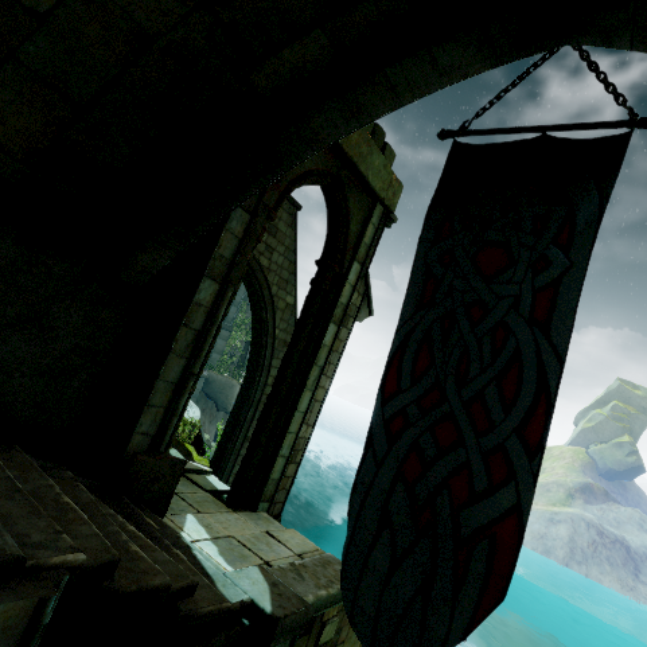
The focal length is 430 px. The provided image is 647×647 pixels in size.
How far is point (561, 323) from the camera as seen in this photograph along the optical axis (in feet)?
10.6

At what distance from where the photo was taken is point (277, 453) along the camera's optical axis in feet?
28.9

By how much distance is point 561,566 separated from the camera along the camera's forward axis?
127 ft

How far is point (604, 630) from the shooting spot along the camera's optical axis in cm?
3193

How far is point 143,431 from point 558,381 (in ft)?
17.9

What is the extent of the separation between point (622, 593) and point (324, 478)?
4543 centimetres

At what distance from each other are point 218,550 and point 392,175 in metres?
7.97

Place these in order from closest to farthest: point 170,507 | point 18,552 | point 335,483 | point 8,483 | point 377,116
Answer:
point 18,552 < point 8,483 < point 377,116 < point 170,507 < point 335,483

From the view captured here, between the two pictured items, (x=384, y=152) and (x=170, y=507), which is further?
(x=384, y=152)

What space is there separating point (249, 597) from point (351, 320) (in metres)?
6.07

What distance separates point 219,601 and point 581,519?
49502 mm

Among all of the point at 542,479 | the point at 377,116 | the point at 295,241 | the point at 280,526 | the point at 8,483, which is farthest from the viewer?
the point at 542,479

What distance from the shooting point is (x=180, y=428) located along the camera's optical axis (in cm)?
1251

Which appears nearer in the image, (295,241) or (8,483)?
(8,483)

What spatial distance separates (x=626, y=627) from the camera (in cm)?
3215

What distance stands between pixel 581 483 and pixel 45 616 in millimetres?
59571

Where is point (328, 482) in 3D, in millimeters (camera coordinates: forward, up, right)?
(72973, -26746, 1108)

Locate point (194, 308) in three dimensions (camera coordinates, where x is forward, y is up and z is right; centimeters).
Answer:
(647, 22, -189)

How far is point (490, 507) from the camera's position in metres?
3.49

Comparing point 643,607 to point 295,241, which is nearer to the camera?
point 295,241

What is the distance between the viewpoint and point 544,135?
383 centimetres

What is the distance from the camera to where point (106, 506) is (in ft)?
17.3

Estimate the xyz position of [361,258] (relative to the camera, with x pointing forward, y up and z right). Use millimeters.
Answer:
(9562, 1445, 865)
